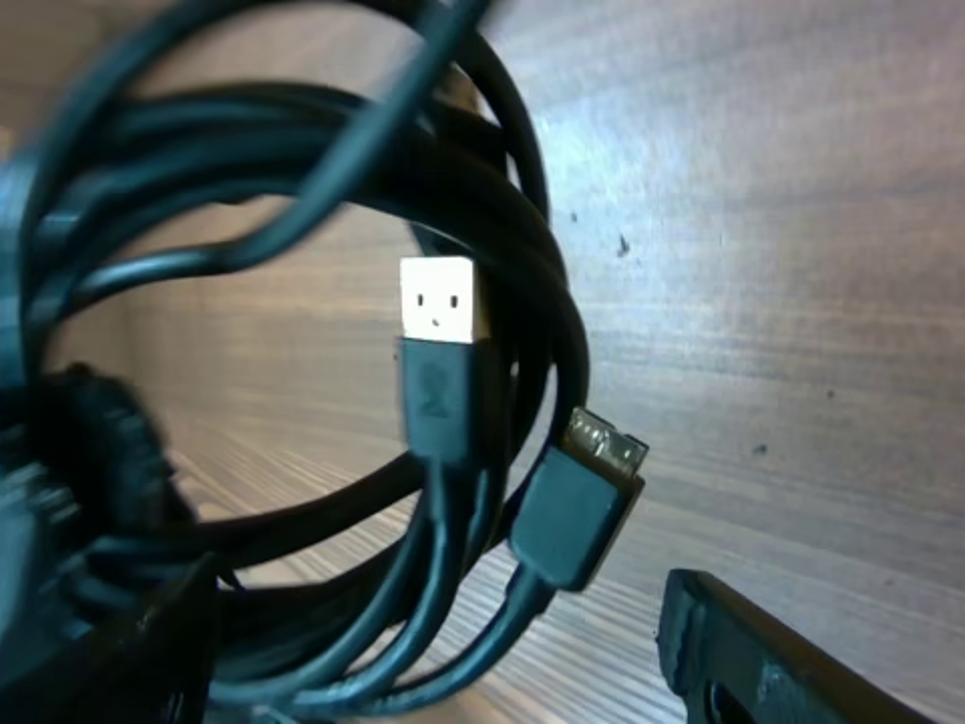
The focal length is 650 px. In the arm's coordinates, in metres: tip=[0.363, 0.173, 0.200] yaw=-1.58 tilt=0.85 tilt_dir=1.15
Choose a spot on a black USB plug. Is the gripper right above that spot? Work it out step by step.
Black USB plug: at (588, 483)
Going straight down, the gripper lands at: (541, 557)
Gap right in the picture: about 0.008 m
Gap up in the picture: about 0.014 m
Picture right, in the arm's axes = (cos(yaw), sin(yaw)) = (cos(-1.58), sin(-1.58)) = (-0.009, -1.000)
Picture up, in the arm's axes = (-sin(yaw), cos(yaw)) = (1.000, -0.009)
Move = gap right * picture right + gap up * picture up = 0.008 * (-0.009, -1.000) + 0.014 * (1.000, -0.009) = (0.014, -0.008) m
Goal = tip + move = (0.363, 0.173) + (0.014, -0.008) = (0.377, 0.165) m
Length of the move = sqrt(0.014^2 + (-0.008)^2) = 0.016 m
Lined up (within 0.02 m)? 0.016 < 0.02, so yes
